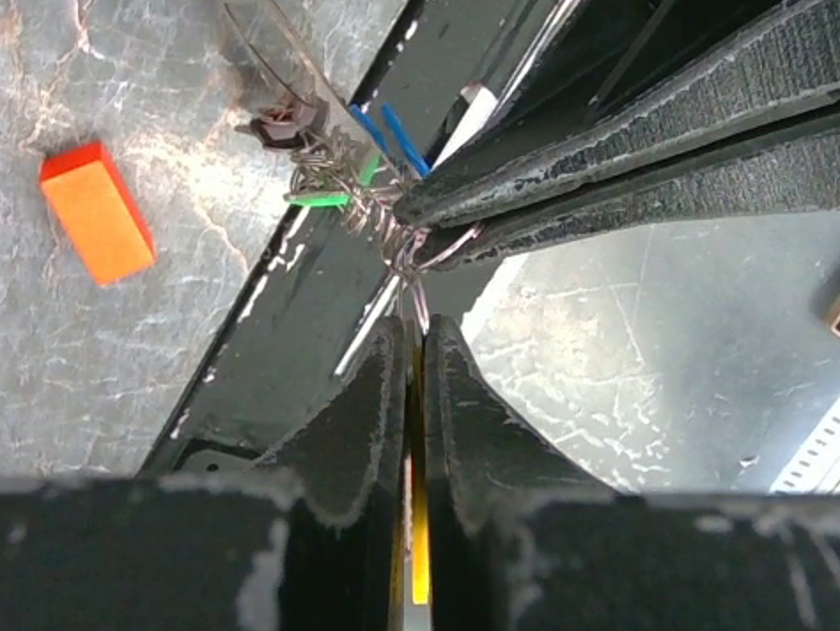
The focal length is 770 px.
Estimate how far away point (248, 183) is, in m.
0.35
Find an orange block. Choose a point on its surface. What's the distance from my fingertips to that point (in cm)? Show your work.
Where the fingertips would meet: at (416, 327), depth ~ 14.9 cm
Orange block: at (98, 211), depth ~ 30.2 cm
Forward = object depth - fingertip depth = 30.2 - 14.9 = 15.3 cm
Right of the fingertips ~ -12.8 cm
Down from the fingertips ~ -2.6 cm
Total distance = sqrt(forward**2 + right**2 + down**2) = sqrt(15.3**2 + (-12.8)**2 + (-2.6)**2) = 20.1 cm
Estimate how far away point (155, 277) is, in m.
0.35
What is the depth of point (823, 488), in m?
0.63
